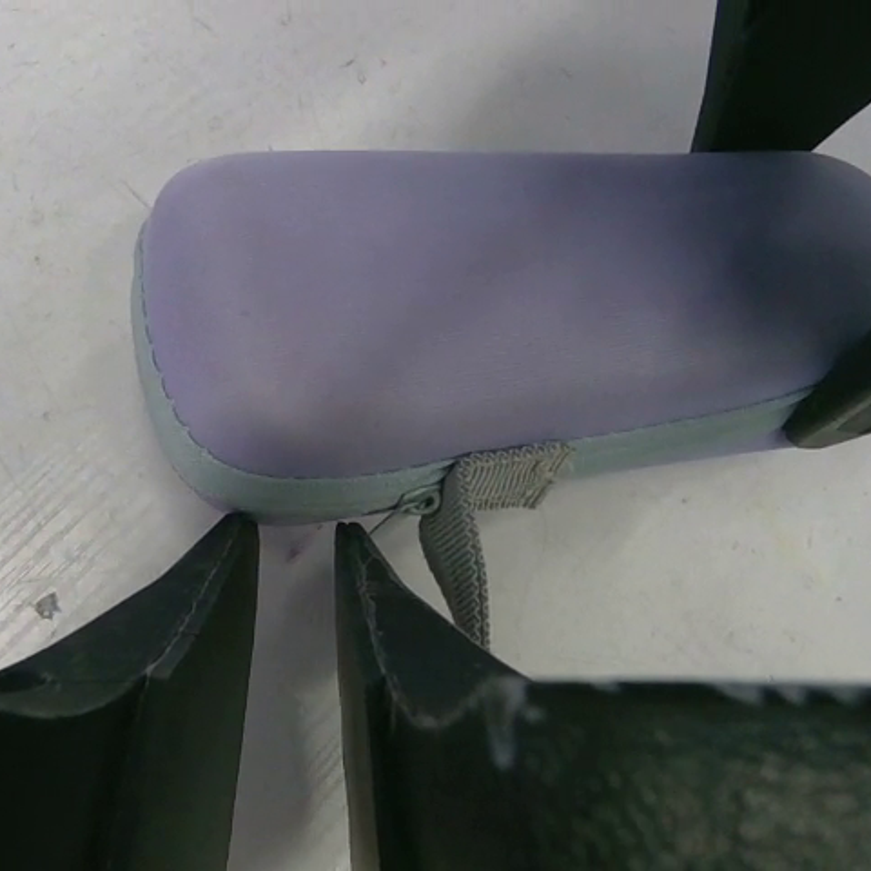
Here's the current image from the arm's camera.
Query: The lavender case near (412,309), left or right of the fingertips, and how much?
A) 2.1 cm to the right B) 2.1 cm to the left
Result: A) 2.1 cm to the right
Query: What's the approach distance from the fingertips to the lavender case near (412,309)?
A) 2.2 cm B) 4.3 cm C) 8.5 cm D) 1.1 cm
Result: A) 2.2 cm
